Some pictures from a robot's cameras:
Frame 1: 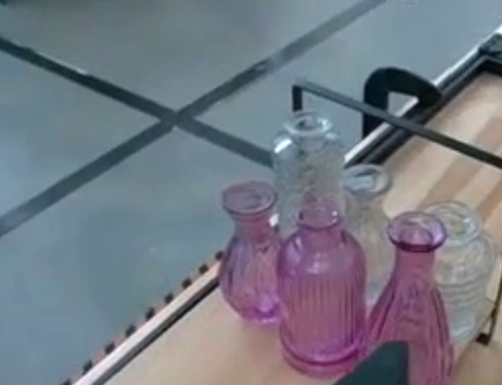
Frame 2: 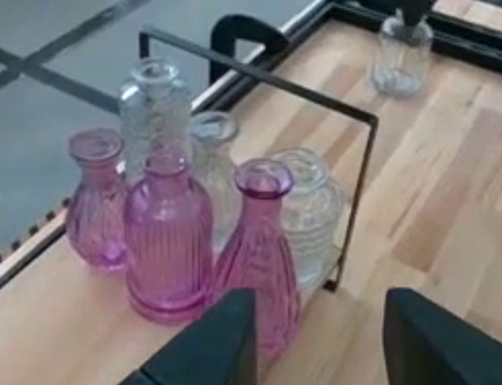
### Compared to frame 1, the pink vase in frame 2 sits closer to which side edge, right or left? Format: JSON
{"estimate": "left"}

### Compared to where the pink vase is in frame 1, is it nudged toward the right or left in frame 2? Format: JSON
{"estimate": "left"}

